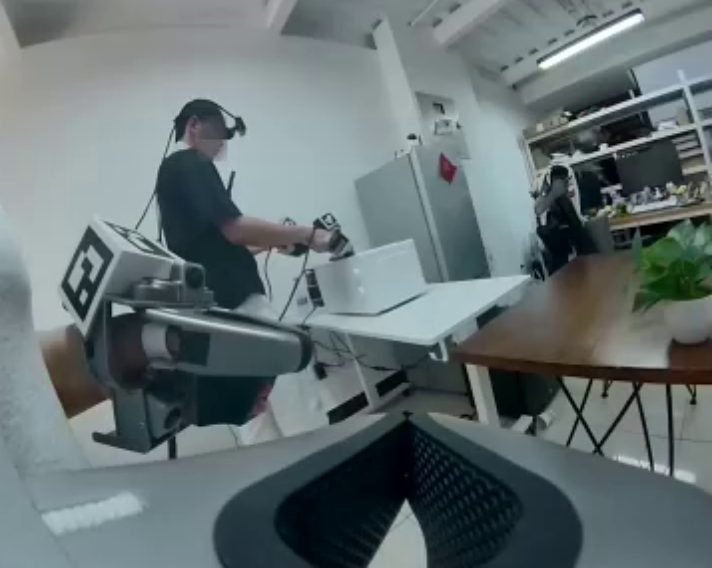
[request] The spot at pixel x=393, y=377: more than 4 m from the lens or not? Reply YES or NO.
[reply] NO
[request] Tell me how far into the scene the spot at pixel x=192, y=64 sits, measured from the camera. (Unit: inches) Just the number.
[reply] 63.2
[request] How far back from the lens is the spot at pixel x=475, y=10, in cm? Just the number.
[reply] 192.2
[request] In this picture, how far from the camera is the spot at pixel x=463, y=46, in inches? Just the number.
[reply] 103.9
